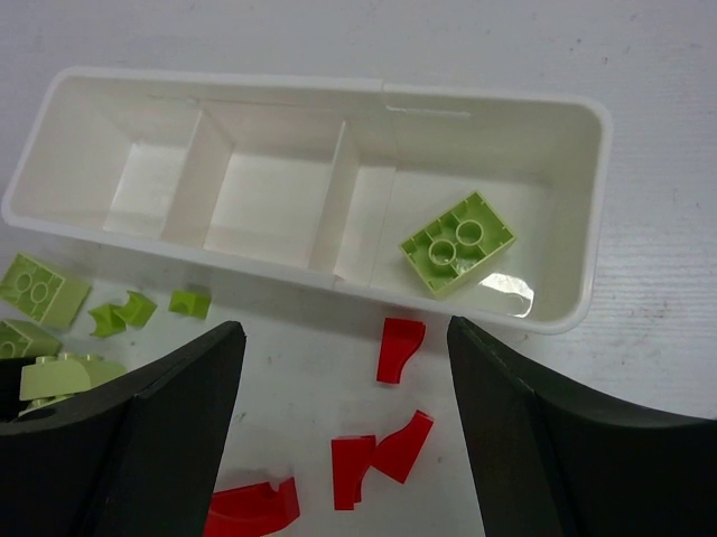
Q1. Check: pixel column 691, row 121 nearer than 4 inches to camera?
A. No
B. Yes
A1. A.

Q2. whats closer to the camera pixel column 36, row 515 or pixel column 234, row 495
A. pixel column 234, row 495
B. pixel column 36, row 515
A2. B.

Q3. Give me the depth of pixel column 522, row 158.
A. 27 inches
B. 9 inches
C. 46 inches
D. 15 inches
A3. B.

Q4. Depth-wise, which is further back, pixel column 487, row 452 or pixel column 154, row 97?
A. pixel column 154, row 97
B. pixel column 487, row 452
A4. A.

Q5. What's the camera's distance to pixel column 511, row 333?
A. 9 inches
B. 17 inches
A5. A.

